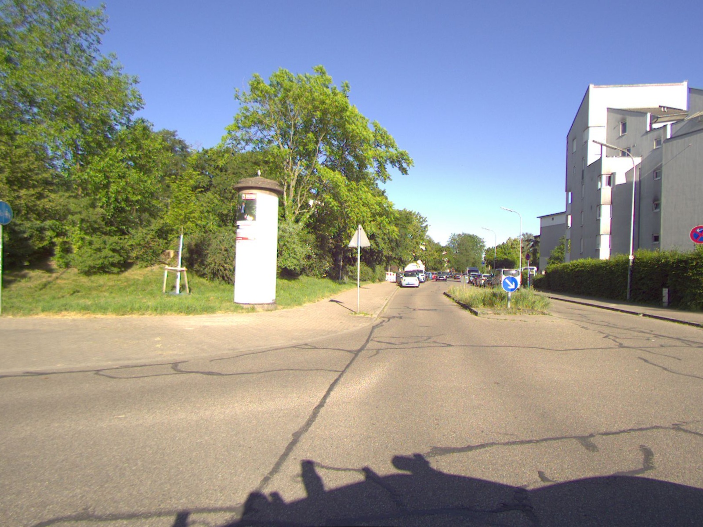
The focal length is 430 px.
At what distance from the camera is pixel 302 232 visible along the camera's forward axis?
92.0 ft

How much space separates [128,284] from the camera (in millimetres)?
17177

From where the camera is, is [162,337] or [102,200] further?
[102,200]

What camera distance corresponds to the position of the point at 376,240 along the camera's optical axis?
4172 cm

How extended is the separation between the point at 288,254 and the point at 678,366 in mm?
19497

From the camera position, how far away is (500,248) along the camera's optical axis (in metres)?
74.9

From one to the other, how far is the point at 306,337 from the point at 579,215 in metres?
43.1

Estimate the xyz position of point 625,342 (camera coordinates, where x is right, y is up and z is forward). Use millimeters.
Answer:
(5771, -1606, 9020)

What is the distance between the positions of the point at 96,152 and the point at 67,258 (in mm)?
4549

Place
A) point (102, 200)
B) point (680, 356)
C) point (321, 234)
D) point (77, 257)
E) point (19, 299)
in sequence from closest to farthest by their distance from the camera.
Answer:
1. point (680, 356)
2. point (19, 299)
3. point (77, 257)
4. point (102, 200)
5. point (321, 234)

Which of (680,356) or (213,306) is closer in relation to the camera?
(680,356)

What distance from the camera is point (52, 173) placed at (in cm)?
1849

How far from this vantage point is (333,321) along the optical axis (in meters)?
11.6

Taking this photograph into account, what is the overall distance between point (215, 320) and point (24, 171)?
13.4 metres

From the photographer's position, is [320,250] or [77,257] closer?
[77,257]

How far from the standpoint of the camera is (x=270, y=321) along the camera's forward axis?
11.3 meters

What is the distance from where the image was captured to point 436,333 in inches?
391

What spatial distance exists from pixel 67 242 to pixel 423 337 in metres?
16.8

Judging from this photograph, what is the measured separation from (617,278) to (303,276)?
18738 mm

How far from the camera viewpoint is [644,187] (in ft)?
127

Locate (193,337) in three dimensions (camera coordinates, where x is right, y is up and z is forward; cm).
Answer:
(-320, -146, 885)

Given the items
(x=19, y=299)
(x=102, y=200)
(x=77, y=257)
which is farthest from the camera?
(x=102, y=200)

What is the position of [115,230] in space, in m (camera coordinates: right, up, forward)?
(-10.53, 1.42, 19.46)
